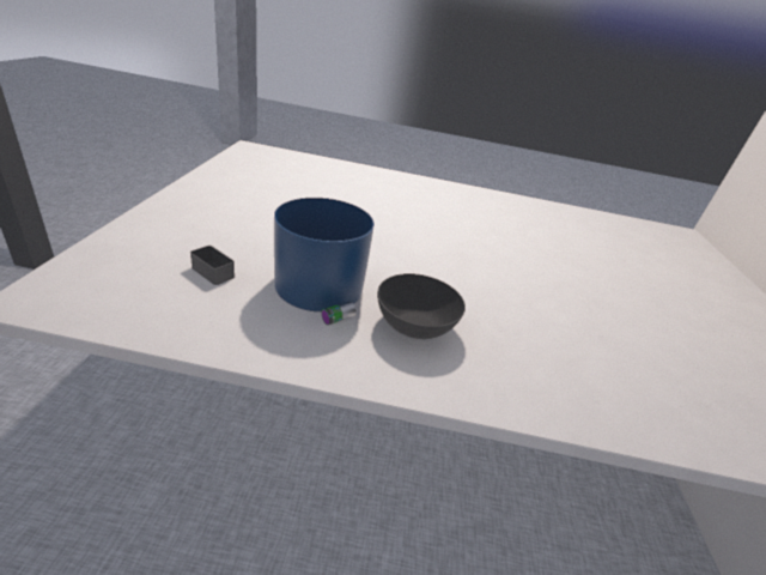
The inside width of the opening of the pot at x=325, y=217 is 193mm.
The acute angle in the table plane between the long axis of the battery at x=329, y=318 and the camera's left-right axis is 37°.
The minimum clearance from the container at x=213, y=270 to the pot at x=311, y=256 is 83mm.
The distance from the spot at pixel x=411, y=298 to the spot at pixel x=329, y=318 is 195mm.
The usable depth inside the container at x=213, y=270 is 38mm.
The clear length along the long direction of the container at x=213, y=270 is 86mm.
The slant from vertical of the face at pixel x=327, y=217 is 1°.
